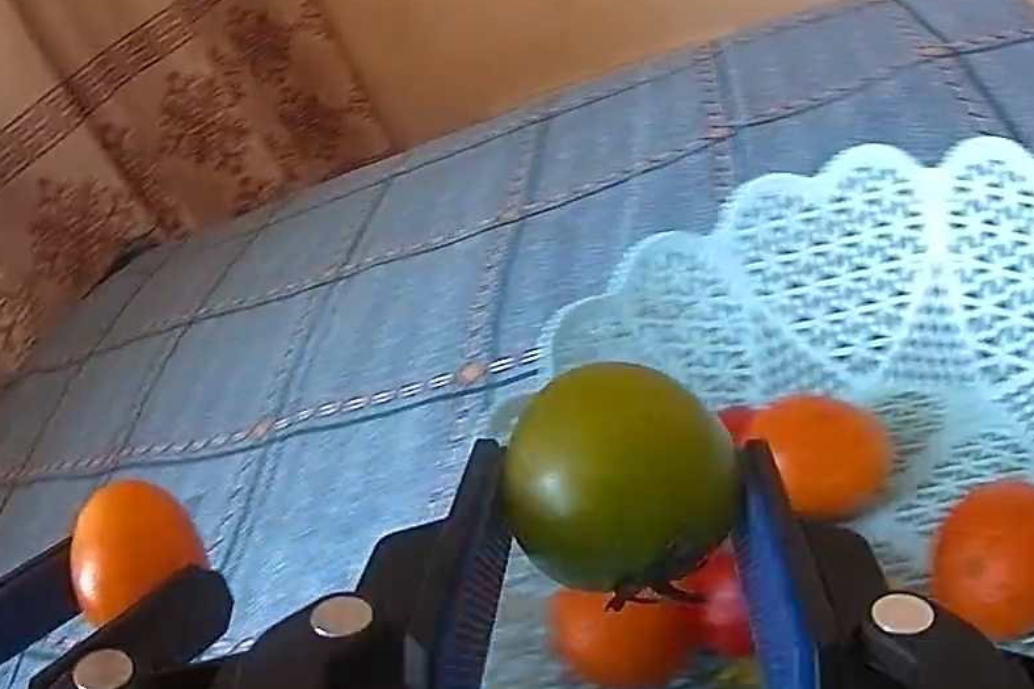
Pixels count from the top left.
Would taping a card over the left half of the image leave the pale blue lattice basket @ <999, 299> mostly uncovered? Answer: Yes.
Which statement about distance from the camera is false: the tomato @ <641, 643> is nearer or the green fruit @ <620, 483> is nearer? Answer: The tomato is nearer.
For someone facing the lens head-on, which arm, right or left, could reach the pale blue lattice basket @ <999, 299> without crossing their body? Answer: Left.
